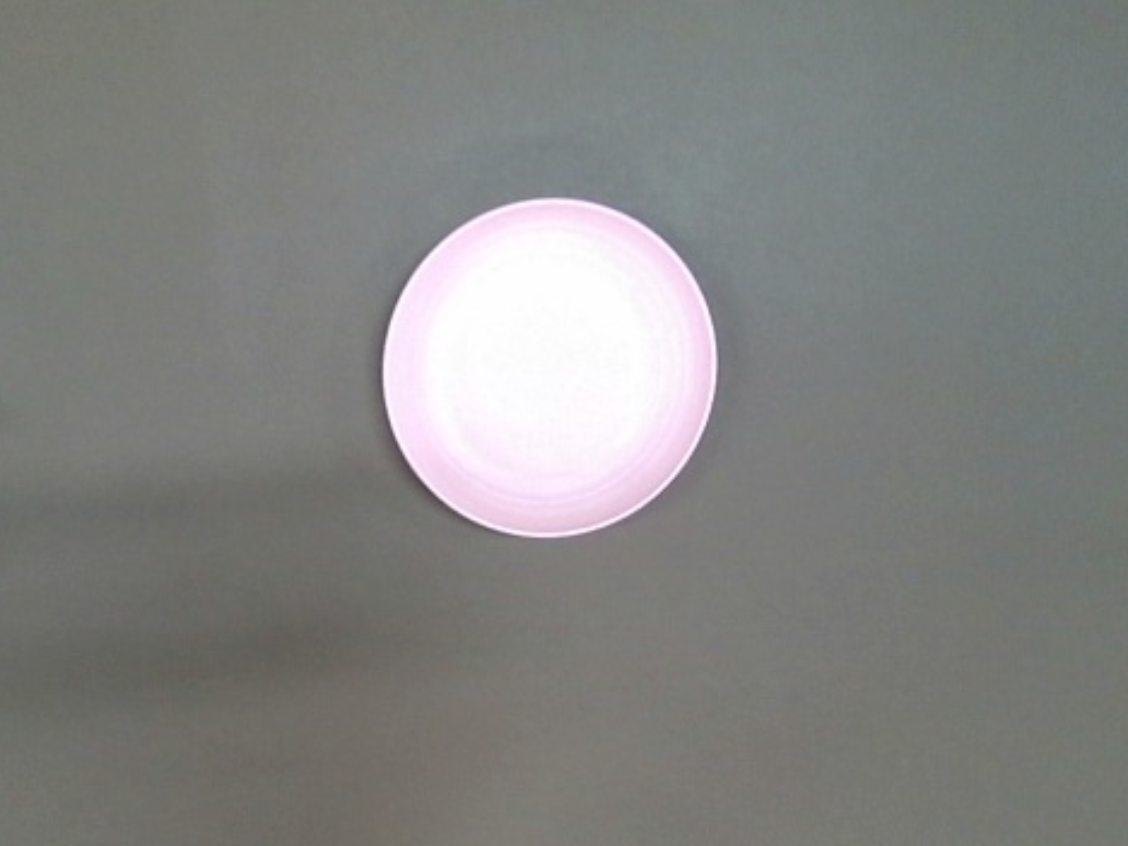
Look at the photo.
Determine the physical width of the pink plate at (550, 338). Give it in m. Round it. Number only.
0.20
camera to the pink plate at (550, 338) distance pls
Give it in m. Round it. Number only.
0.56
